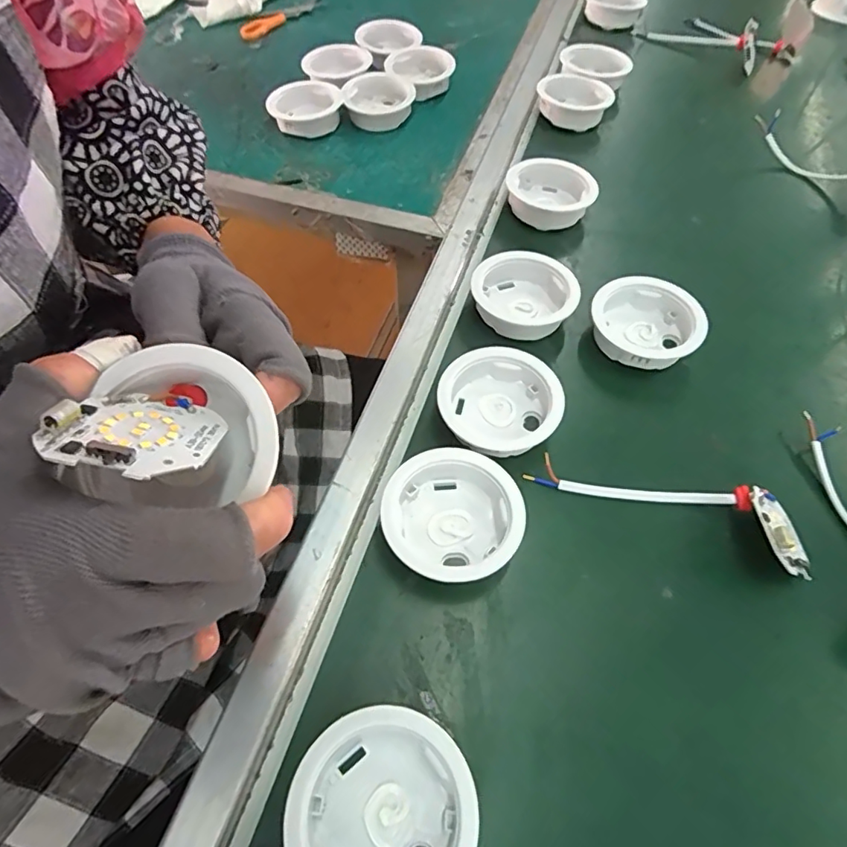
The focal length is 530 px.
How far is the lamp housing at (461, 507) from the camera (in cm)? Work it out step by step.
Edges: (379, 515), (526, 515)
Real span ~ 7.8 cm
Span in the image = 526 - 379 = 147 px
Distance = focal length * real span / span in the image = 530 * 7.8 / 147 = 28.1 cm
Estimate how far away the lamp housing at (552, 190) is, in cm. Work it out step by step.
Edges: (507, 194), (599, 194)
Real span ~ 7.6 cm
Span in the image = 599 - 507 = 92 px
Distance = focal length * real span / span in the image = 530 * 7.6 / 92 = 43.8 cm
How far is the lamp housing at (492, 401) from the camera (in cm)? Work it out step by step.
Edges: (436, 400), (565, 400)
Real span ~ 7.9 cm
Span in the image = 565 - 436 = 129 px
Distance = focal length * real span / span in the image = 530 * 7.9 / 129 = 32.5 cm
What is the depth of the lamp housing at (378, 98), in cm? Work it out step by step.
Edges: (341, 97), (415, 97)
Real span ~ 7.4 cm
Span in the image = 415 - 341 = 74 px
Distance = focal length * real span / span in the image = 530 * 7.4 / 74 = 53.0 cm
